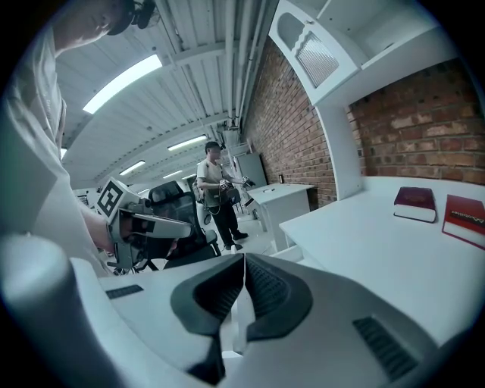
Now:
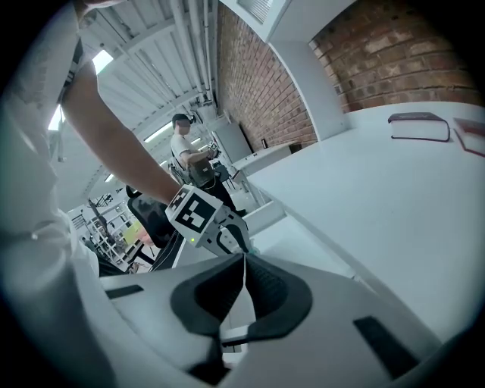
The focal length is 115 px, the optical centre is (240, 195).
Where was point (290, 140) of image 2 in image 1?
[307, 183]
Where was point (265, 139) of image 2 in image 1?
[283, 175]
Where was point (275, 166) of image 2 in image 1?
[302, 217]
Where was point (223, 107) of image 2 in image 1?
[247, 135]
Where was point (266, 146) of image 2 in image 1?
[282, 181]
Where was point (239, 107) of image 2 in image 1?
[264, 140]
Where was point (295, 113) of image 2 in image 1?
[318, 162]
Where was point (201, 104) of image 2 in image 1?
[227, 128]
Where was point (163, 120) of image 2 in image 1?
[189, 135]
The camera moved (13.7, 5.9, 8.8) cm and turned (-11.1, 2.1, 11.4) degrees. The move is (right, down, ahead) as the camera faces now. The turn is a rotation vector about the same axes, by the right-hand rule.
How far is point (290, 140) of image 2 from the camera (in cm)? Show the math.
Match in image 1: (307, 183)
Lens distortion: too large to triangulate
Depth ≈ 105.4 cm
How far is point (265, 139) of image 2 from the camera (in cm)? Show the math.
Match in image 1: (283, 175)
Lens distortion: small
With the camera's turn undone = (283, 175) rotated by (11.1, -2.1, -11.4) degrees = (273, 143)
Disparity in x = 273 − 265 = 8 px, too small to triangulate
Depth ≈ 157.3 cm
